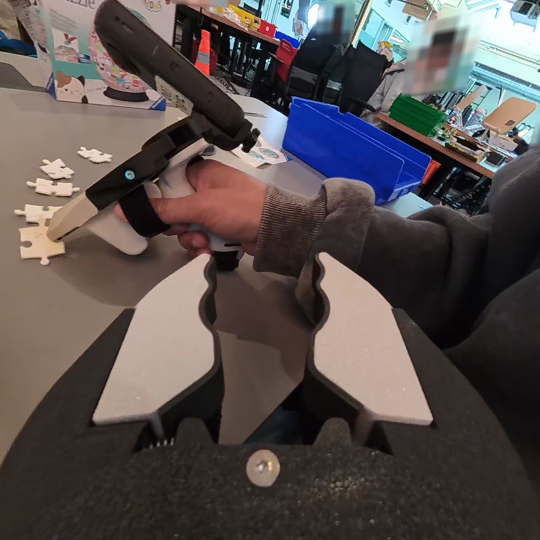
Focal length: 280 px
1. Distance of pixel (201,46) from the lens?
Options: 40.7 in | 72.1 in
72.1 in
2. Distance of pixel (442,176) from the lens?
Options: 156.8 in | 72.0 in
72.0 in
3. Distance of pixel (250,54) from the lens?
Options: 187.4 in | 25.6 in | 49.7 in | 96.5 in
187.4 in
